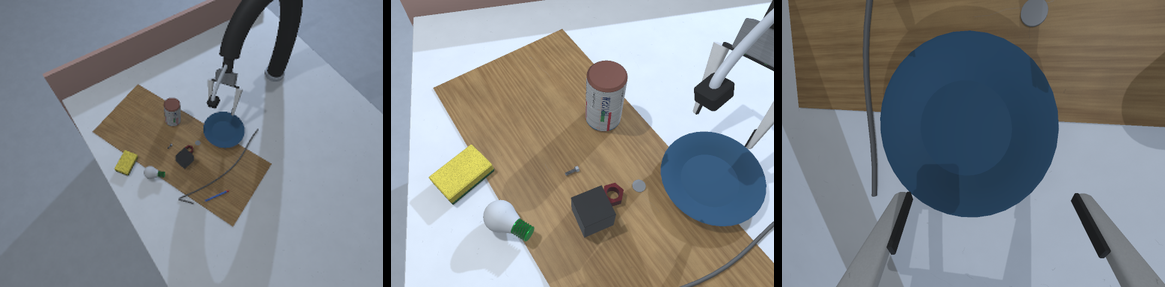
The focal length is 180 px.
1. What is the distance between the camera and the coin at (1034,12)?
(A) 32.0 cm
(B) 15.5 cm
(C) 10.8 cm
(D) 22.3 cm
B
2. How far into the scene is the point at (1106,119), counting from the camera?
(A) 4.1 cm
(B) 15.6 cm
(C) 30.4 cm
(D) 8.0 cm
B
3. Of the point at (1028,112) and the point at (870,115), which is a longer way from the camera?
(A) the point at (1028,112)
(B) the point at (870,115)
B
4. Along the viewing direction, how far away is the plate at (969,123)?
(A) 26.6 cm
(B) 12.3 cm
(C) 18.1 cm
C
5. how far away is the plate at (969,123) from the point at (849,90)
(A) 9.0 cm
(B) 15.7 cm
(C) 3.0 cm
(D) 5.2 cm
B
